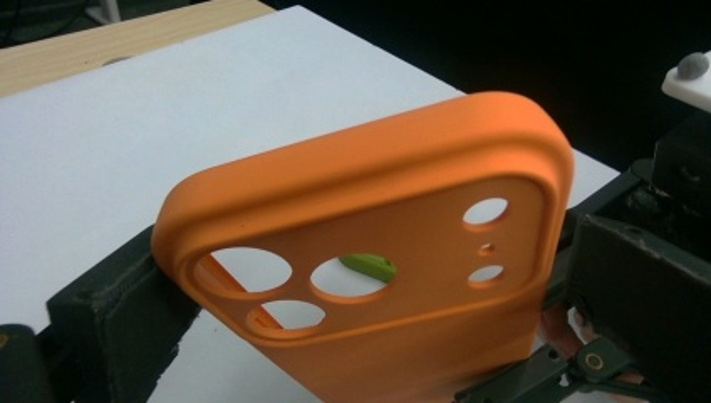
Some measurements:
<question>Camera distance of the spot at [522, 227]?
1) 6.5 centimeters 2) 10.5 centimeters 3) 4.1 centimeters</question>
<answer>1)</answer>
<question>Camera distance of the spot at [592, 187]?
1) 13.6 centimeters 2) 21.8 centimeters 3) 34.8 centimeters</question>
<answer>3)</answer>
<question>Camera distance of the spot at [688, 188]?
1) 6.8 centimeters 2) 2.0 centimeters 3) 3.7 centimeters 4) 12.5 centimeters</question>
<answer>4)</answer>
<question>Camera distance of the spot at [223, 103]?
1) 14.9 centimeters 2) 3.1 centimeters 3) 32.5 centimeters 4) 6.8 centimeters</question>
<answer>3)</answer>
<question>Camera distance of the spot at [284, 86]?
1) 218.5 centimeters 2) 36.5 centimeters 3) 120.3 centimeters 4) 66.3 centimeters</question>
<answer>2)</answer>
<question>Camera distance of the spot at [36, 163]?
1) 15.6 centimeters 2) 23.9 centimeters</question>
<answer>2)</answer>
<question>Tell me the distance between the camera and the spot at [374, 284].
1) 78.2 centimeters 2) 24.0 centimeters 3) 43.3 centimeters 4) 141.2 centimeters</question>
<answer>2)</answer>
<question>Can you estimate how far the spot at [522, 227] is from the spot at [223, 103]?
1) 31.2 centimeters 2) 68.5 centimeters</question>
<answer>1)</answer>
